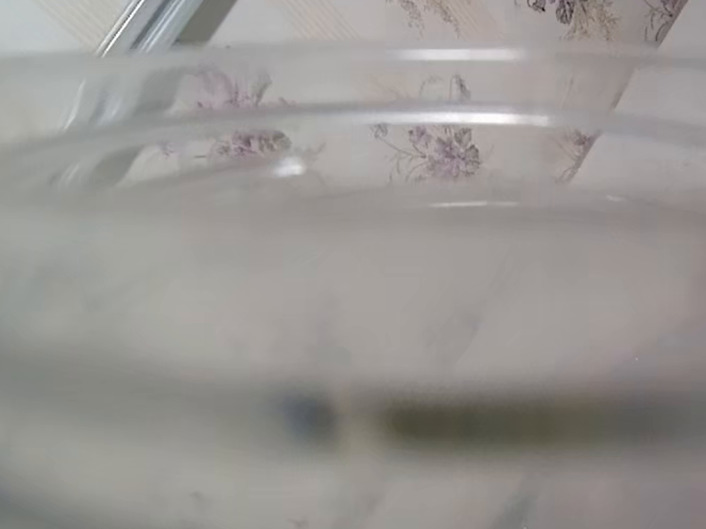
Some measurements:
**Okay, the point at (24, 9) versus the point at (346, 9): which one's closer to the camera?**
Pretty sure it's the point at (24, 9).

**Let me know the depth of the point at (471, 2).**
27.5 in, roughly.

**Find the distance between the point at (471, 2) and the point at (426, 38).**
About 2.3 in apart.

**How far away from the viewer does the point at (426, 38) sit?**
27.0 in.

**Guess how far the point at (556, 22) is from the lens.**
About 28.8 in from the camera.

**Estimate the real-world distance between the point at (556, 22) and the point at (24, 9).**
I'd say 18.3 in.

